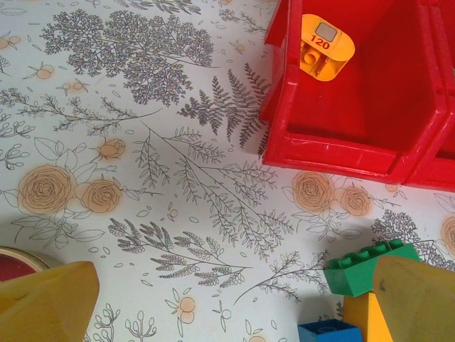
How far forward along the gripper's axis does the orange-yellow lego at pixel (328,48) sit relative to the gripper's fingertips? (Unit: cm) Around 21.1 cm to go.
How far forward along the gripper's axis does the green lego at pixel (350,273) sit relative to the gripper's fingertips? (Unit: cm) Around 7.5 cm to go.
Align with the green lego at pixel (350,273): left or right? Easy: right.
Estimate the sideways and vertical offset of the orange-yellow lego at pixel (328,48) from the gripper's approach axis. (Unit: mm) Move 89 mm to the right and 63 mm up.
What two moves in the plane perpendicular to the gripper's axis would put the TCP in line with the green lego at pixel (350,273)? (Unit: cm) In the gripper frame, pointing the fingers straight at the green lego at pixel (350,273) calls for a shift of 8.3 cm to the right and 7.8 cm down.
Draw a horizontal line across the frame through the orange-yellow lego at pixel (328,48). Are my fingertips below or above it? The fingertips appear below the orange-yellow lego at pixel (328,48) in the frame.
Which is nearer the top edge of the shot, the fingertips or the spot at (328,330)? The fingertips are closer to the top edge than the spot at (328,330).
